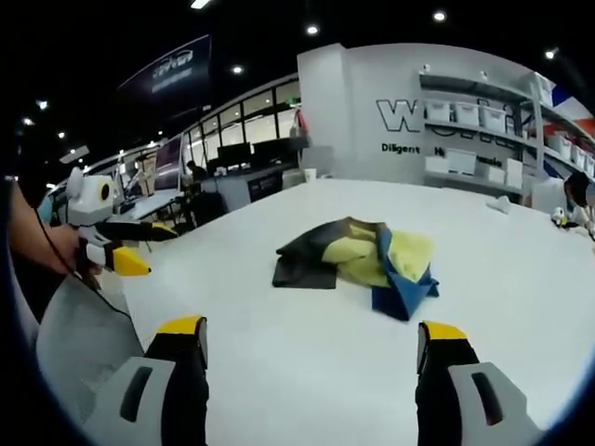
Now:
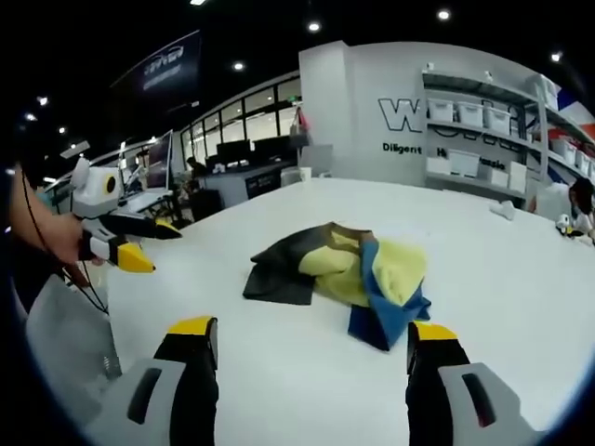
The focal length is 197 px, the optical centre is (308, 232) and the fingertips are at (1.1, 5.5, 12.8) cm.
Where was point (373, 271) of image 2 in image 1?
[389, 256]
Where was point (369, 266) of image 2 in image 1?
[385, 252]
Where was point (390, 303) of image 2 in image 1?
[407, 280]
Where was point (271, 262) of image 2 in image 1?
[295, 253]
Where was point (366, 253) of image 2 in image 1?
[382, 241]
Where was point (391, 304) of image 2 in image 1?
[408, 280]
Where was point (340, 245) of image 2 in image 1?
[359, 236]
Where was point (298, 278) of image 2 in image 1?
[322, 266]
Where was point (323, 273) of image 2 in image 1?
[346, 260]
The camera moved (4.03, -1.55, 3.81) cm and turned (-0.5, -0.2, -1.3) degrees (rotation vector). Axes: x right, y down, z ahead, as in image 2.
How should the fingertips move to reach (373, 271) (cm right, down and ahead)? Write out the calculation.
Same point in image 1: (389, 256)
Lens distortion: too large to triangulate
Estimated depth ≈ 26.5 cm
Right of the camera ≈ 9.3 cm
Down from the camera ≈ 5.5 cm
Offset = (right, down, depth) - fingertips = (9.3, 5.5, 26.5) - (1.1, 5.5, 12.8) = (8.2, 0.0, 13.7) cm
Is that point where the fingertips would close? no
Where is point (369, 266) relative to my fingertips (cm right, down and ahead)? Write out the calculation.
Same point in image 1: (385, 252)
Lens distortion: too large to triangulate
Estimated depth ≈ 24.5 cm
Right of the camera ≈ 8.0 cm
Down from the camera ≈ 4.4 cm
Offset = (right, down, depth) - fingertips = (8.0, 4.4, 24.5) - (1.1, 5.5, 12.8) = (6.9, -1.1, 11.7) cm
Is that point where the fingertips would close? no
